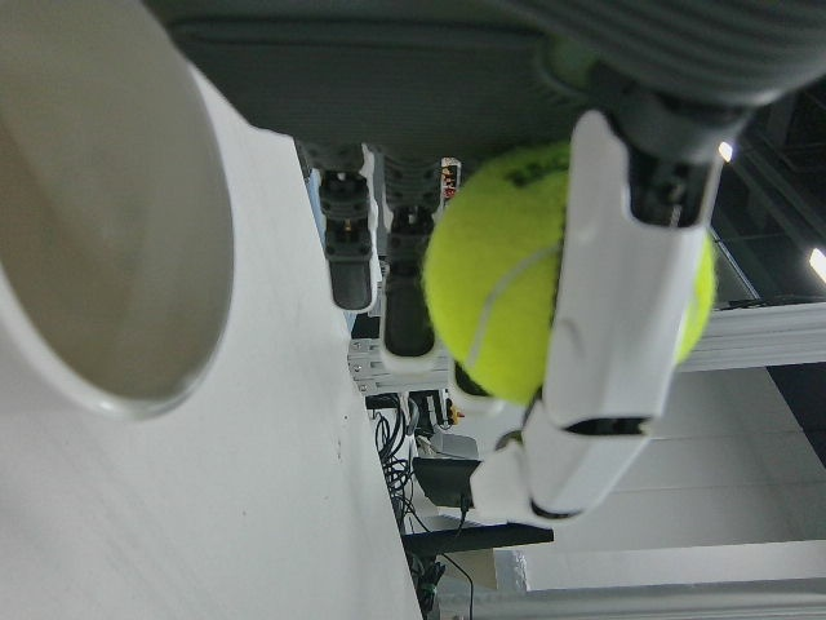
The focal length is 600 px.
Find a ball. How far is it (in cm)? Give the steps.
Location: (510, 291)
Edges: (478, 384), (505, 154)
Span in pixels = sqrt((505 - 478)^2 + (384 - 154)^2) = 232 px
Physical span ≈ 4.1 cm
Depth = focal length * physical span / span in pixels = 600 * 4.1 / 232 = 10.6 cm
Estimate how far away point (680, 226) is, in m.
0.071
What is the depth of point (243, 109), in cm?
9.0
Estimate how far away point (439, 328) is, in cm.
11.1
